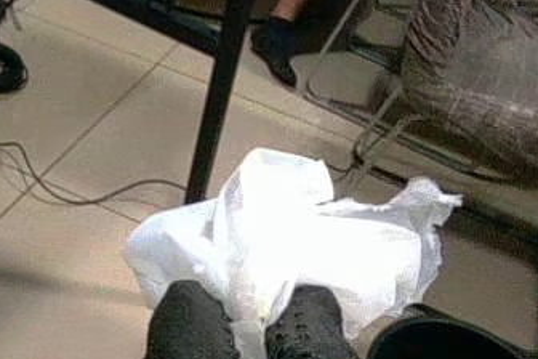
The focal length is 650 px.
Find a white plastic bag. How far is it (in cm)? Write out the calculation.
Pixel: (273, 236)
Endpoints: (240, 165), (361, 327)
Size in the image = √((361 - 240)² + (327 - 165)²) = 202 px
Actual size ≈ 3.1 cm
Depth = focal length × actual size / size in the image = 650 × 3.1 / 202 = 10.0 cm
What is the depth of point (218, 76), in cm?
75.9
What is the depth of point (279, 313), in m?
0.085
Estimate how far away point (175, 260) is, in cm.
9.2
